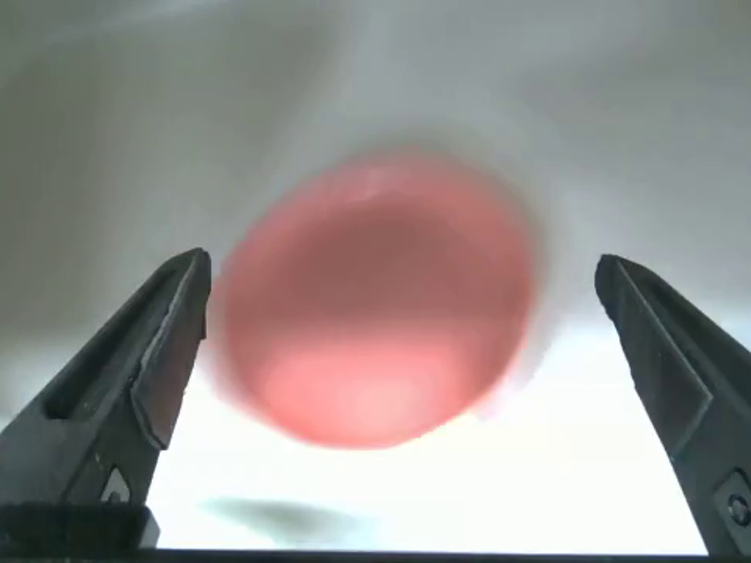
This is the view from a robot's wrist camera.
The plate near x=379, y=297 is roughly 193 millimeters across.
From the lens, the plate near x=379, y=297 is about 295 millimeters away.
